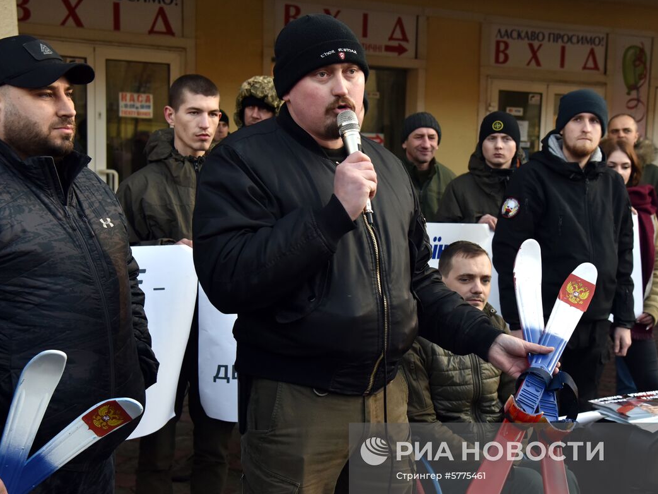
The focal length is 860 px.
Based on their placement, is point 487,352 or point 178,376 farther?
point 178,376

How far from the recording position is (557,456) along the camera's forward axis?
2.96m

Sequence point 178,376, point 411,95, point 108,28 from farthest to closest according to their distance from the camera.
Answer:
point 411,95, point 108,28, point 178,376

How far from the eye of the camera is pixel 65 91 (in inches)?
99.4

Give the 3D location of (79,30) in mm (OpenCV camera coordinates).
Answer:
(-2307, -2000, 8073)

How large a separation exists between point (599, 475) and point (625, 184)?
2028 millimetres

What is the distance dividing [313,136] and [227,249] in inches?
16.9

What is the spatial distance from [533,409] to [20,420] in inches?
52.7

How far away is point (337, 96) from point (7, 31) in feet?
9.95

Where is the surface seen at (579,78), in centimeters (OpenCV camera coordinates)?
(304, -205, 1042)

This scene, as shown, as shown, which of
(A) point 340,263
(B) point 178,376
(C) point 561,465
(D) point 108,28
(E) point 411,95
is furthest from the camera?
(E) point 411,95

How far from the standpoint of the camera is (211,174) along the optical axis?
232 centimetres

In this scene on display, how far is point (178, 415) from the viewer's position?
3993 millimetres

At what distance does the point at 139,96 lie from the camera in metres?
8.50

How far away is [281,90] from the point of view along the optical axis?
2446 millimetres

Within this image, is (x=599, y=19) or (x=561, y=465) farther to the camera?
(x=599, y=19)

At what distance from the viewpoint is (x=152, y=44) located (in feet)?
27.5

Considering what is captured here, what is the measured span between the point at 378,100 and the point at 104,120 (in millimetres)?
3029

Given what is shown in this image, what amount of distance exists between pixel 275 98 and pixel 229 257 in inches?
93.0

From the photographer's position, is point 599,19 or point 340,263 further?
point 599,19

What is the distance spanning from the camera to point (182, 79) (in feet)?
13.6

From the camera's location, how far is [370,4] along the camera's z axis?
9.16 m

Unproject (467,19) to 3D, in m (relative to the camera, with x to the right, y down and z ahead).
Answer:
(1.57, -2.57, 9.75)
